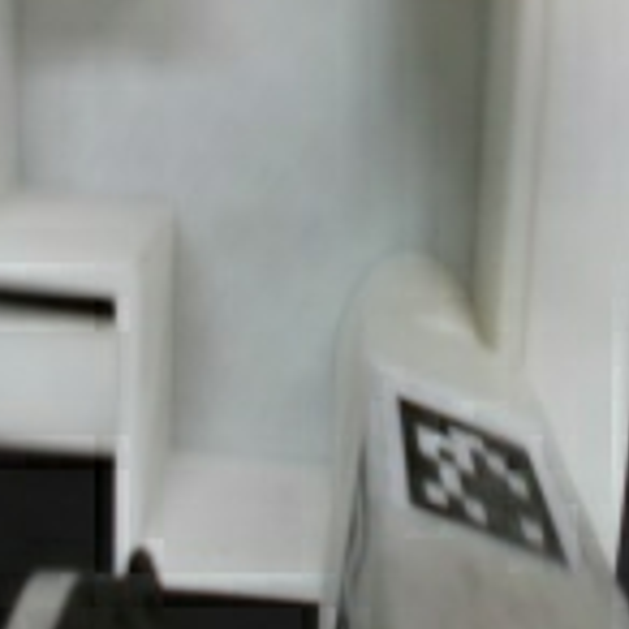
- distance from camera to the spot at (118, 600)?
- 85mm or so.
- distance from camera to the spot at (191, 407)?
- 152mm or so.
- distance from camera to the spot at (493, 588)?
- 75mm or so.
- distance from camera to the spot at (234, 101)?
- 141mm or so.
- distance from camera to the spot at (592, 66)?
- 109mm or so.
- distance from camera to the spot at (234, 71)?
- 140mm or so.
